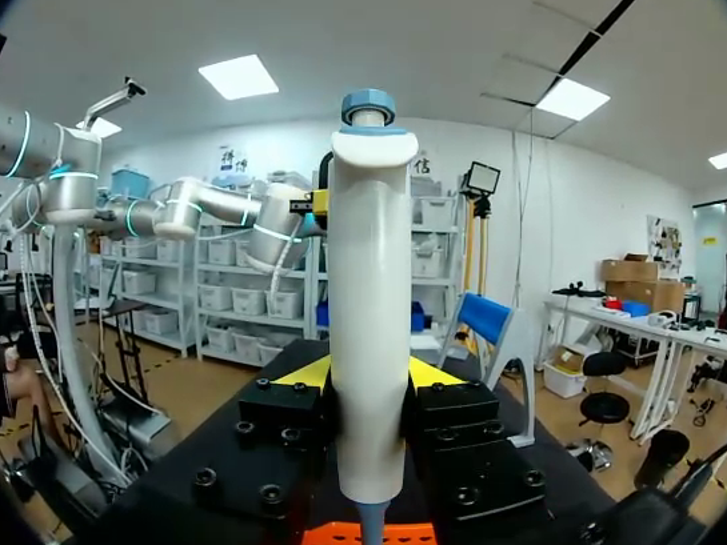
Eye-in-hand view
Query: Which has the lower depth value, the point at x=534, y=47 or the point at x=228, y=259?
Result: point at x=534, y=47
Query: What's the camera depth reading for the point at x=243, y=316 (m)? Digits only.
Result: 2.31
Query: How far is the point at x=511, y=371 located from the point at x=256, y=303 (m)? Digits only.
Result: 2.54
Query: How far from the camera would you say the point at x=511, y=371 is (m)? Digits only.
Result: 2.45
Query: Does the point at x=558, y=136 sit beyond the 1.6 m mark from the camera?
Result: Yes.
